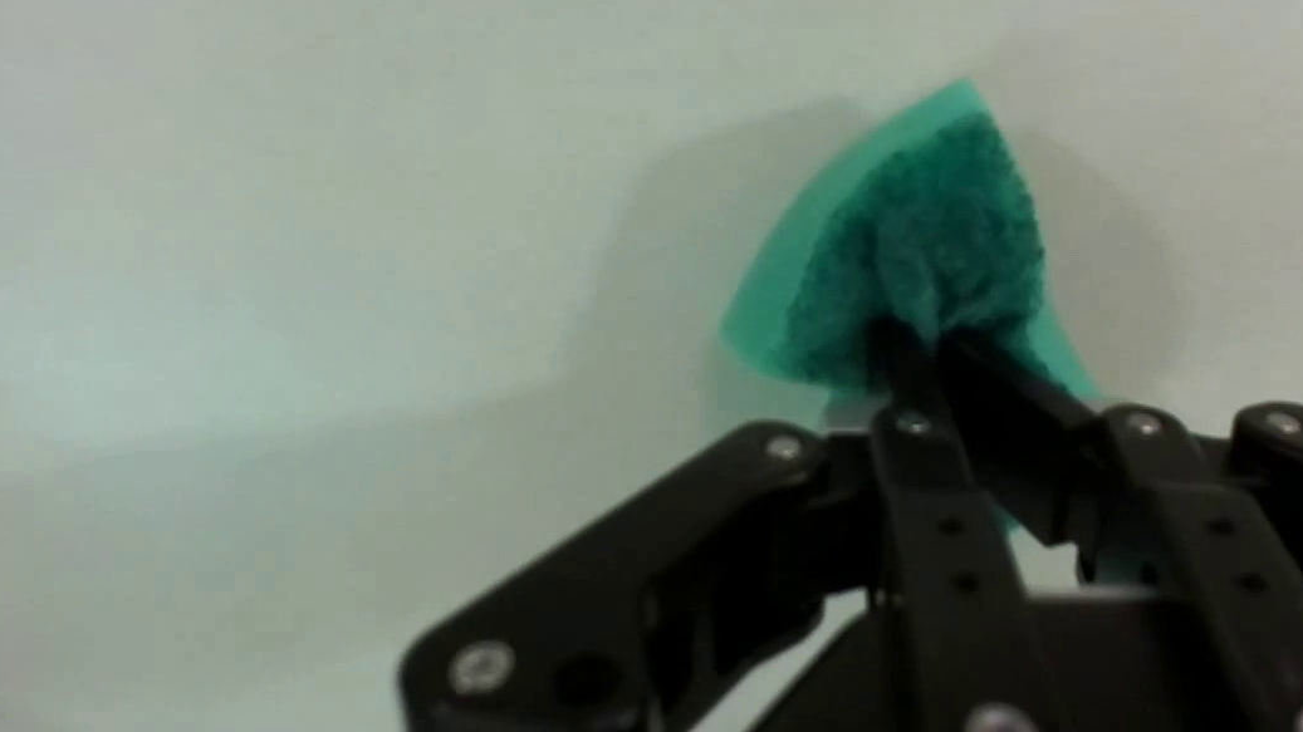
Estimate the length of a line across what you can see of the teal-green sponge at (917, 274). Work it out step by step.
Real size ≈ 6.2 cm
Endpoints: (723, 338), (1042, 234)
Apparent size = sqrt((1042 - 723)^2 + (338 - 234)^2) = 336 px
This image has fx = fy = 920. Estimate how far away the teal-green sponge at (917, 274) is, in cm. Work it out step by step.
Depth = focal length * real size / apparent size = 920 * 6.2 / 336 = 17.0 cm
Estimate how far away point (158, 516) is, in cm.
17.7
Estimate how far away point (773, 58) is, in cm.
16.6
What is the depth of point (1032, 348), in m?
0.17
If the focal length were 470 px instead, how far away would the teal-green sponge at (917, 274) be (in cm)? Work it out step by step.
Depth = focal length * real size / apparent size = 470 * 6.2 / 336 = 8.7 cm
